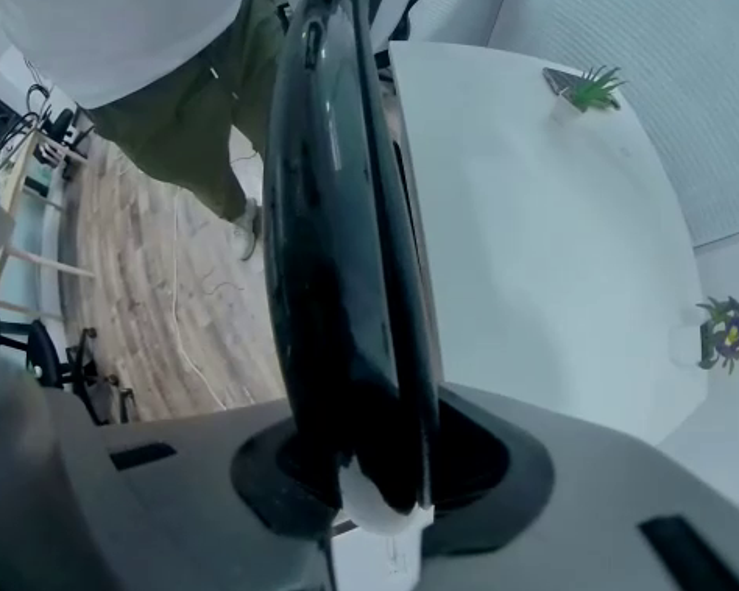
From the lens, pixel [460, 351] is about 23.5cm away.
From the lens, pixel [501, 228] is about 24.3cm away.
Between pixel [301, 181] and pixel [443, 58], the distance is 46.2cm.
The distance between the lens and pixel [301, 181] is 6.1cm.
